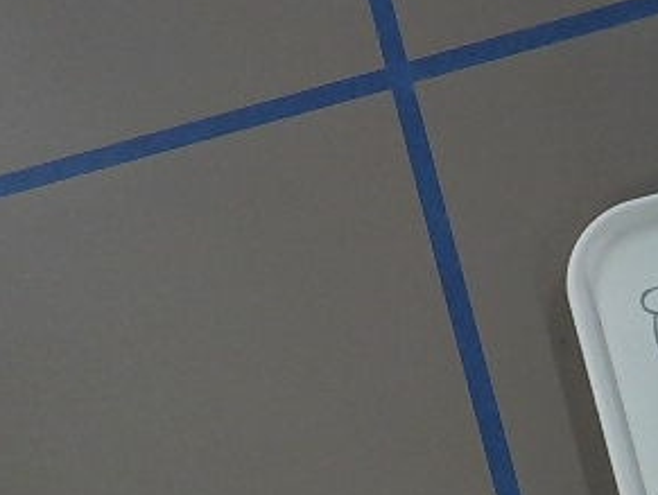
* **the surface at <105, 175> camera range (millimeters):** 484
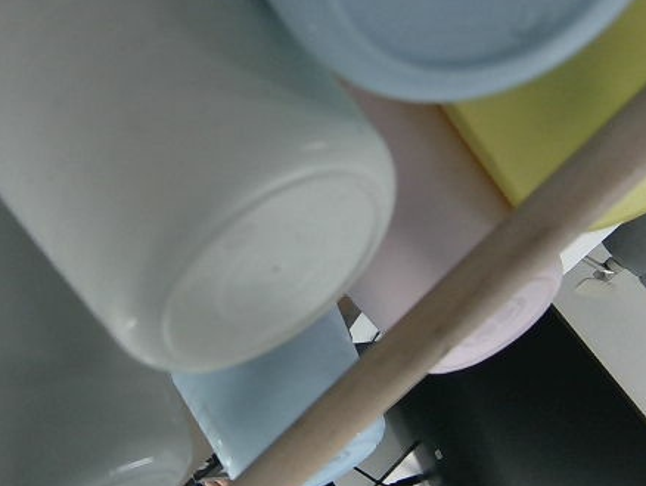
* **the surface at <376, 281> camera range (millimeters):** 207
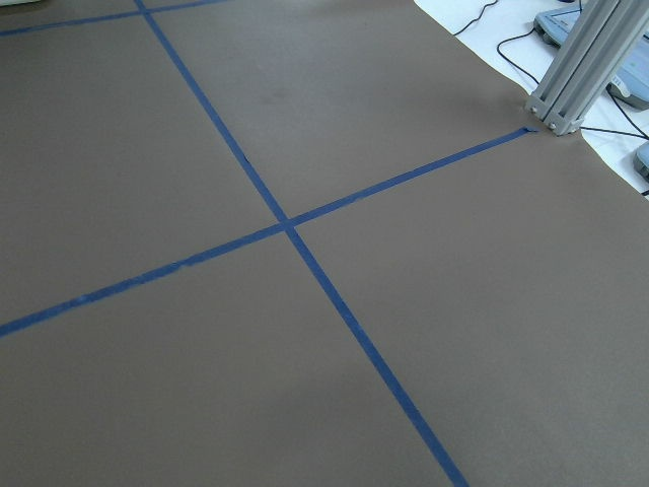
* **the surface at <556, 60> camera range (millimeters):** 550
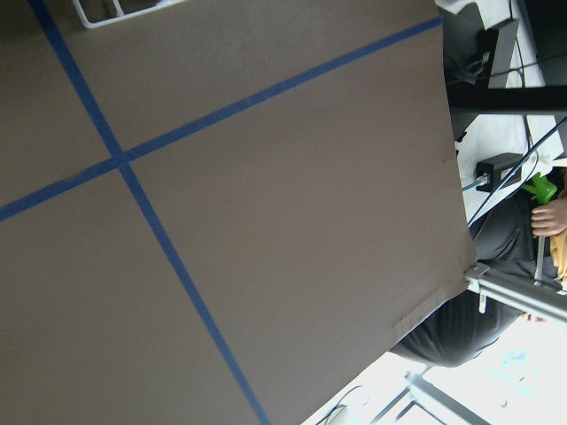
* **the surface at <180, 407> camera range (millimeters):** 427
